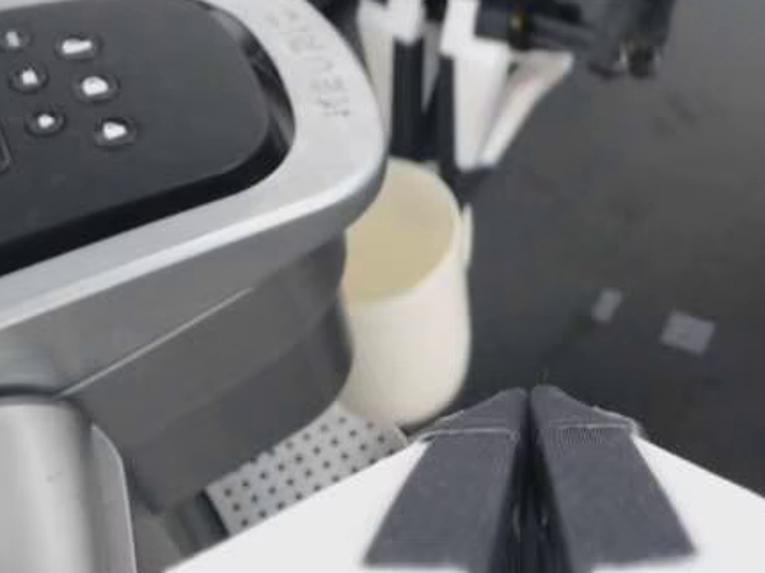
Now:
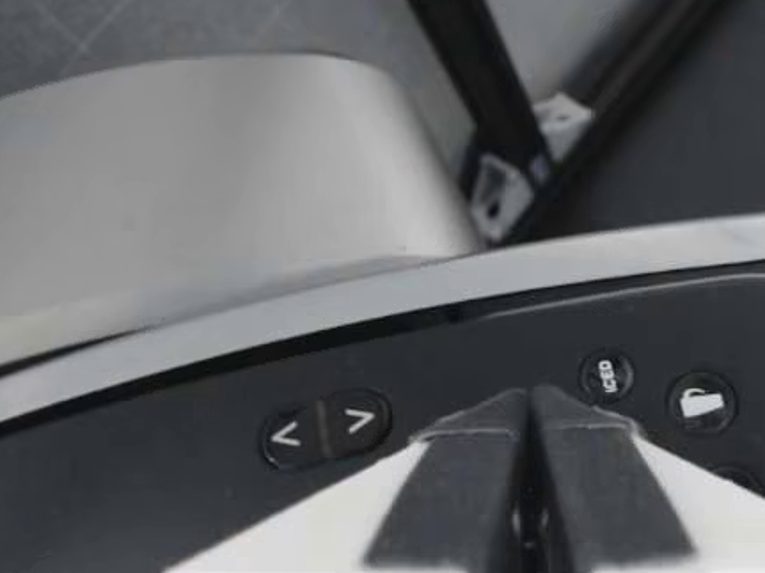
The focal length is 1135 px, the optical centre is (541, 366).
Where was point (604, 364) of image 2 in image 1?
[12, 36]
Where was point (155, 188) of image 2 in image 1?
out of view
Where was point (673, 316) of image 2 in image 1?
[60, 13]
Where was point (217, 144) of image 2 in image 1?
out of view
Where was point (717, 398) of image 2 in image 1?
[88, 45]
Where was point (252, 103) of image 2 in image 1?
out of view
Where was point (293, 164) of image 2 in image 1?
out of view
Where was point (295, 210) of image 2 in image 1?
out of view
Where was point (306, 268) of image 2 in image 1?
out of view
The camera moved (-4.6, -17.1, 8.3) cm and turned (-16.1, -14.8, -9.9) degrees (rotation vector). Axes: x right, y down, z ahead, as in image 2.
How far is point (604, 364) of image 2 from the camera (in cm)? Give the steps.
Same point in image 1: (12, 36)
Lens distortion: small
Without the rotation = (12, 36) rotated by (16.1, 14.8, 9.9) degrees = (384, -377)
Parallax in y = -377 - 364 = -741 px
Pixels from centre = -377 - 366 = -743 px
Depth = (focal length * move down - pixels from centre * move ahead) / parallax = (1135 * (-17.1) - (-743) * 8.3) / (-741) = (-19408.5 - (-6166.9)) / (-741) = -13241.6 / (-741) = 17.9 cm
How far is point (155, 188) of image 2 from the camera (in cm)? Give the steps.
Same point in image 1: out of view, so can't triangulate
Depth ~ 21.3 cm
